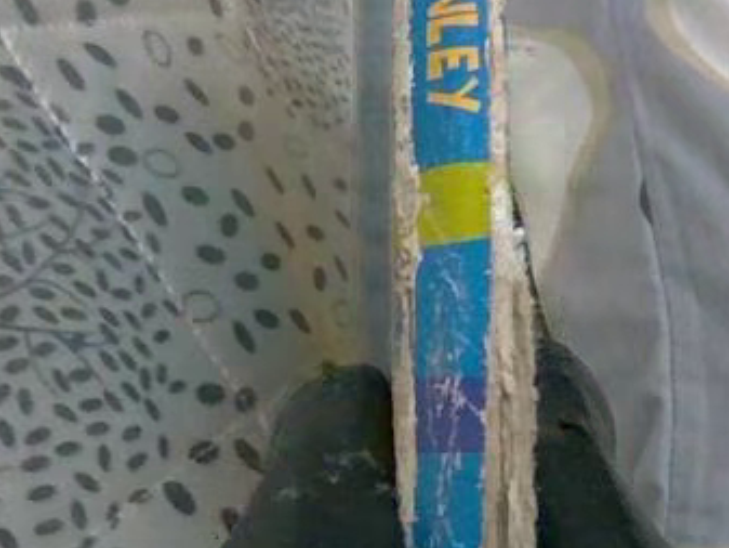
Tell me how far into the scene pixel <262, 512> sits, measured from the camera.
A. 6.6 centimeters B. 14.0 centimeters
A
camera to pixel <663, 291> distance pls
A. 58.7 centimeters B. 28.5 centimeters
B
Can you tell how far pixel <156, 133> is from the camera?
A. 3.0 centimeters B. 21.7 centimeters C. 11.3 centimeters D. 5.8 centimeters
B
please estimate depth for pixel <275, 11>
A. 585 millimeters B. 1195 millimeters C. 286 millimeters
C
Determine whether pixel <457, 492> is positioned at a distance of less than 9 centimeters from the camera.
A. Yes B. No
A
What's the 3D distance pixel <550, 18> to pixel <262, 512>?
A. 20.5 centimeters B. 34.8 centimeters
B
